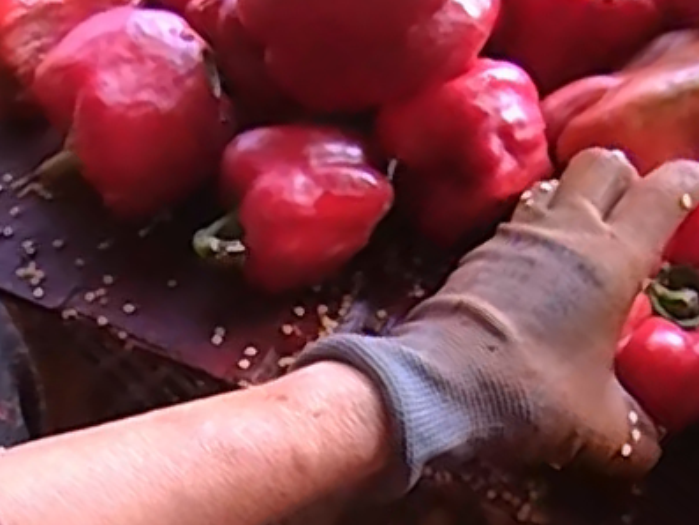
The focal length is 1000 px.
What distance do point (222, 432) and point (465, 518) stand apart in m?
0.45

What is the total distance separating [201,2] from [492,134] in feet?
0.51

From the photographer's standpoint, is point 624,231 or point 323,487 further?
point 624,231

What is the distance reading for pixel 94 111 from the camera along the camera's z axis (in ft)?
1.36

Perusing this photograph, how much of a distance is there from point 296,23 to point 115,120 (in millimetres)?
85

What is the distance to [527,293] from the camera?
1.135 ft

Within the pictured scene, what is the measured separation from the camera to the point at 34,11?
0.46 meters

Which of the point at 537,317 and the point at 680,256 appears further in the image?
the point at 680,256

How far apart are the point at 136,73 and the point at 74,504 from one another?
0.21 m

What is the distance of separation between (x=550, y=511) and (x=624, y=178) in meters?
0.14

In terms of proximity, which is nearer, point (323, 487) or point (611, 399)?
point (323, 487)

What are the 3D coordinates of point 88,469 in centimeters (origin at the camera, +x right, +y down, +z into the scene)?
(-7.8, 6.2, 28.9)

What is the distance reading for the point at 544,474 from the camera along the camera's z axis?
0.41 m

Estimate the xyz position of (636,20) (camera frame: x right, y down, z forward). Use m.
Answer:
(0.128, -0.108, 0.468)

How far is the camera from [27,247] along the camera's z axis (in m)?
0.46

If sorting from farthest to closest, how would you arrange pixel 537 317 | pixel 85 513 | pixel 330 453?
pixel 537 317 → pixel 330 453 → pixel 85 513

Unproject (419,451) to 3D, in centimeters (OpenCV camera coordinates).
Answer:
(2.2, 6.0, 31.4)

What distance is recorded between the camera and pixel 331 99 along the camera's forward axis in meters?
0.45

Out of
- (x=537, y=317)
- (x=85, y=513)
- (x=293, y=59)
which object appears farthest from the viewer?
(x=293, y=59)

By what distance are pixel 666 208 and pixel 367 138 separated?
13.8 centimetres

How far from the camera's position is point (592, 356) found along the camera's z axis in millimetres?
348

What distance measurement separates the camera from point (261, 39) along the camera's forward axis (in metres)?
0.43

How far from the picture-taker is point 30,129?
0.50m
